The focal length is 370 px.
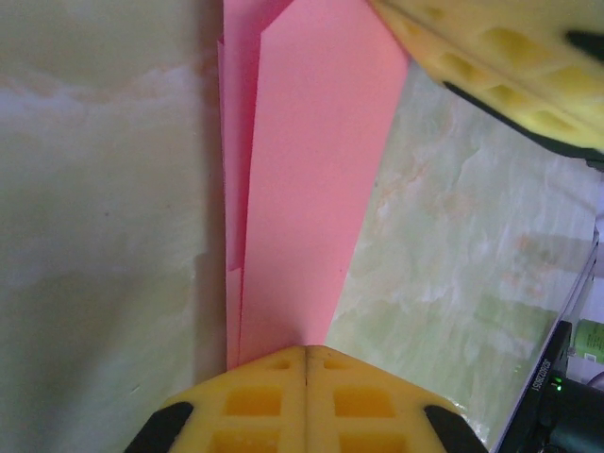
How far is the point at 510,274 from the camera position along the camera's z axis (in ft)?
0.756

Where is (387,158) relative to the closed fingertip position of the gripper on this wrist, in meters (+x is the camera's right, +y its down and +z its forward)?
(0.025, -0.051, 0.018)

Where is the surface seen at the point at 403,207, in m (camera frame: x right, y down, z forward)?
(0.034, -0.006, 0.124)

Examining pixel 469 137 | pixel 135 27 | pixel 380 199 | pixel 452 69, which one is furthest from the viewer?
pixel 469 137

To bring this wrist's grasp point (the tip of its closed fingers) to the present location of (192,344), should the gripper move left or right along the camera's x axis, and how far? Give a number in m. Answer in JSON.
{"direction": "left", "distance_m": 0.023}

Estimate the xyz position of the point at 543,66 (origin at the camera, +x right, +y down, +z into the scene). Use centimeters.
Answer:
(3.8, -2.5, 5.8)

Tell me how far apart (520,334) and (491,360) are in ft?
0.218

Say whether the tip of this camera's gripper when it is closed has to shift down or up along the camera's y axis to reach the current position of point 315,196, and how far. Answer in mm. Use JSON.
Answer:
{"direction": "up", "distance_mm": 37}

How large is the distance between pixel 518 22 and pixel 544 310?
13.80 inches

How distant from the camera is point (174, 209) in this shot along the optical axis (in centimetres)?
6.7

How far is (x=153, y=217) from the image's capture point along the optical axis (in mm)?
64

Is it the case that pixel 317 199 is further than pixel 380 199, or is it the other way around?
pixel 380 199

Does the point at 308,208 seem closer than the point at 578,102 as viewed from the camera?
No

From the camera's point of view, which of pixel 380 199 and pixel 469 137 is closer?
pixel 380 199

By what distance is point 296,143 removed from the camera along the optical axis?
0.258 feet

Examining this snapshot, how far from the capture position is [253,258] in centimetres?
7.7

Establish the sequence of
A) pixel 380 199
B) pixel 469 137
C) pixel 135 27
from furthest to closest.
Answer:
pixel 469 137 > pixel 380 199 > pixel 135 27

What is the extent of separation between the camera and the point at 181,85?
0.064 metres

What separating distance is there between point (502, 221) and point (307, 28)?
0.176 meters

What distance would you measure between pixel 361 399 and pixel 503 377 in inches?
9.31

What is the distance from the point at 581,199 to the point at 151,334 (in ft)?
1.522

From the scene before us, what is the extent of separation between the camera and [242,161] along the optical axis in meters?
0.071

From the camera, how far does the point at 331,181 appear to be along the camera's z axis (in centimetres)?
8.9

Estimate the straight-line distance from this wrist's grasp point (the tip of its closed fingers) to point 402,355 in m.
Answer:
0.060

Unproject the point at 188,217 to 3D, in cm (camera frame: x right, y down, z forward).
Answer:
(-2.1, -0.2, 6.9)

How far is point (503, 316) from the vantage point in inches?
9.20

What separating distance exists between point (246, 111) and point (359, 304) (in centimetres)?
6.9
